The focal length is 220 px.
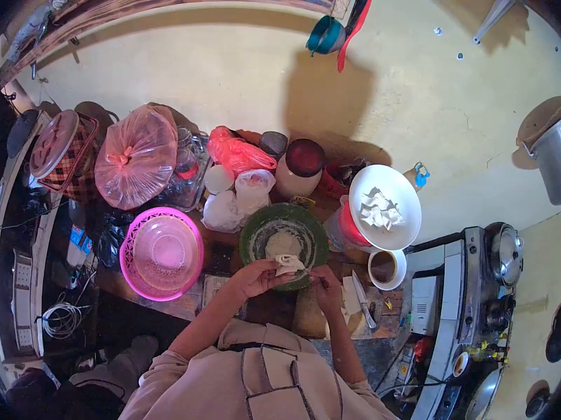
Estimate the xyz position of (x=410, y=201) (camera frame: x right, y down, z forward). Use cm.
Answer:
(30.6, -2.1, 44.3)

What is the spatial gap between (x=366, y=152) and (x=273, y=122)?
0.302m

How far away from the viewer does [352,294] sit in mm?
614

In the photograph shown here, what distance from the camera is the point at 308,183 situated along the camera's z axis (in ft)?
2.002

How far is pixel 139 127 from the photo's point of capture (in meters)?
0.487

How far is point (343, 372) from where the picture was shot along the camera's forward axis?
35.8 cm

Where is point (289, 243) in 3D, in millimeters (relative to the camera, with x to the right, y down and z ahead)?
(28, 101, 649)

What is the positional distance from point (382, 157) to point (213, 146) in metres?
0.538

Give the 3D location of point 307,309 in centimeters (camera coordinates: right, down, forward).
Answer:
(7.7, 28.6, 57.2)

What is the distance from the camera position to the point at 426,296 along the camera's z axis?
1270 millimetres

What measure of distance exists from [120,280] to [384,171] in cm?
82.7

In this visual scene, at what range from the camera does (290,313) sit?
0.575 m

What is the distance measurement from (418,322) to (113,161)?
6.576 ft

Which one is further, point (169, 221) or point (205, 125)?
point (205, 125)

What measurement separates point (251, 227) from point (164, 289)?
0.320 metres

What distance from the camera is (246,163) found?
560 mm

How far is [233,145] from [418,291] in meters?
1.658

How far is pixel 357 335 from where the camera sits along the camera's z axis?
569 millimetres

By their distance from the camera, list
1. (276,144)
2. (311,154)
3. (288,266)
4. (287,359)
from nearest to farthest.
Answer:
(287,359), (288,266), (311,154), (276,144)

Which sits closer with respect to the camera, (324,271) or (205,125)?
(324,271)

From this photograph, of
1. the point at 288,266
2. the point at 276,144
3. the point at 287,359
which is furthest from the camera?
the point at 276,144

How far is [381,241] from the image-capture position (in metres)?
0.418

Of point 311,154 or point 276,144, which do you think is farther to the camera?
point 276,144
